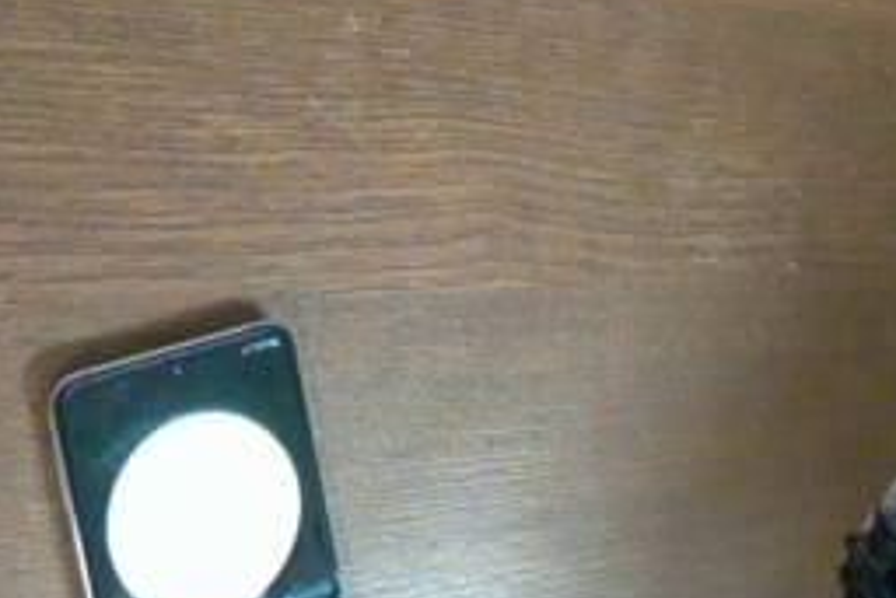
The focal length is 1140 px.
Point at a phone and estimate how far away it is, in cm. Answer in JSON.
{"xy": [180, 421], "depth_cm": 31.4}
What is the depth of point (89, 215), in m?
0.314
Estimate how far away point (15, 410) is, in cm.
30.0
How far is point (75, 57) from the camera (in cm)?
31.6
